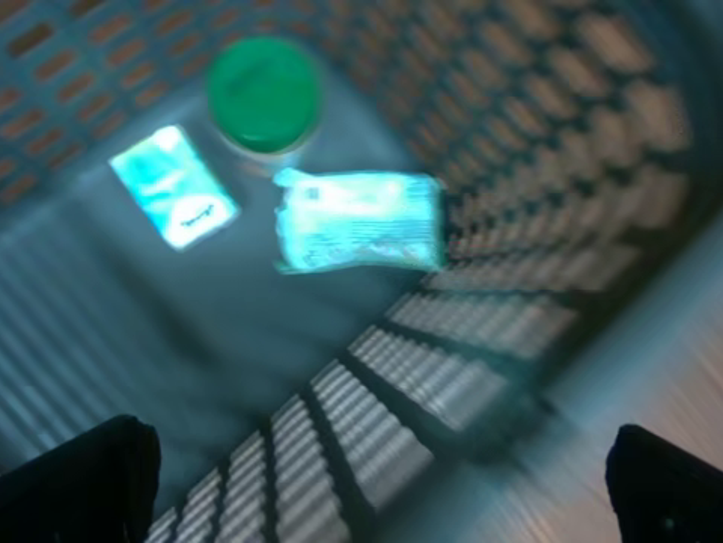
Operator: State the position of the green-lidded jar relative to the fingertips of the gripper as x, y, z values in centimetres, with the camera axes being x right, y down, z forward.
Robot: (-7.0, -15.2, 20.5)
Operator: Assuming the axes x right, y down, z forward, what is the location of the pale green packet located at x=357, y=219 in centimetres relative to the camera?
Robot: (-1.6, -3.9, 35.9)
